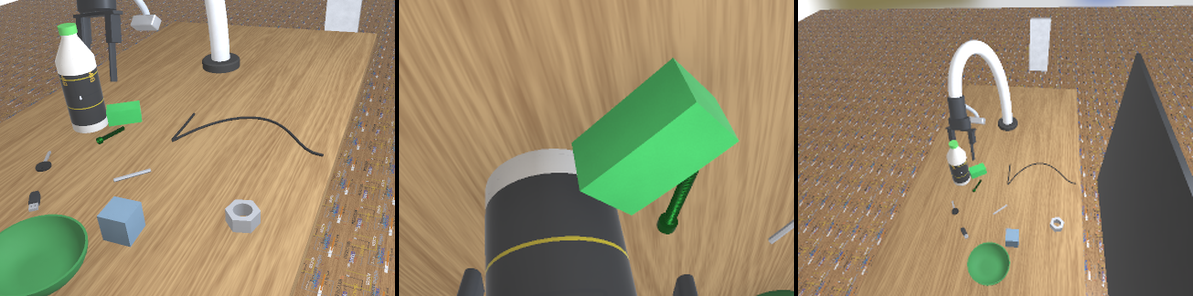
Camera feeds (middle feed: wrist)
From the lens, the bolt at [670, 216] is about 240 mm away.
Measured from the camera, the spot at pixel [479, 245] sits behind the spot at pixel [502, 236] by 79 mm.
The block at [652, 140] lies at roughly 157 mm from the camera.
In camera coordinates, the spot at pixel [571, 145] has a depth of 194 mm.
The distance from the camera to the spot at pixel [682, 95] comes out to 153 mm.
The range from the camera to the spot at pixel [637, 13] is 148 mm.
